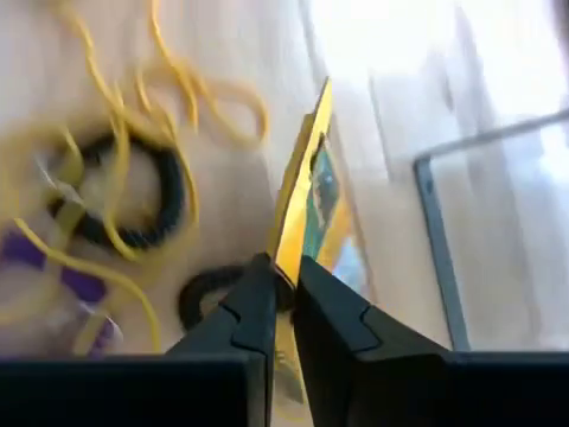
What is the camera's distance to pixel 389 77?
28.4cm

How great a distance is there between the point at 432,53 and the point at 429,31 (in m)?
0.020

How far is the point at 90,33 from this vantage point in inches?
6.48

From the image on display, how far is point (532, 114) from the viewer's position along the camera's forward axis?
41.1 cm

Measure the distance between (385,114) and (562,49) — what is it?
29.5 cm

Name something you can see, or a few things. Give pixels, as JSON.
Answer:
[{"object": "box", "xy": [306, 203]}]

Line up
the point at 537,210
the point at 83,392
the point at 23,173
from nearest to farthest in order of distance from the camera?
1. the point at 83,392
2. the point at 23,173
3. the point at 537,210

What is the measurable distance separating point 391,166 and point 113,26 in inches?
7.52

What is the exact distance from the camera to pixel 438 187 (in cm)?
30.1

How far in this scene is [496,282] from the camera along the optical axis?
0.334 metres

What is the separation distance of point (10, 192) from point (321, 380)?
135mm

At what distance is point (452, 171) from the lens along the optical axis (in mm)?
316

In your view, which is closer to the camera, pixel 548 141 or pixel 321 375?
pixel 321 375

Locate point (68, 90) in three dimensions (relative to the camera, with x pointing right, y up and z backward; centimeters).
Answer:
(-9.2, 5.2, -15.7)

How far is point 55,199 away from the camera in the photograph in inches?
5.63

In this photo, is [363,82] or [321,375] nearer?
[321,375]

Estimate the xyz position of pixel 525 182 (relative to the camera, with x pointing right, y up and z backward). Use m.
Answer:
(0.230, 0.030, -0.386)

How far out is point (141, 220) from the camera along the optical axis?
162mm
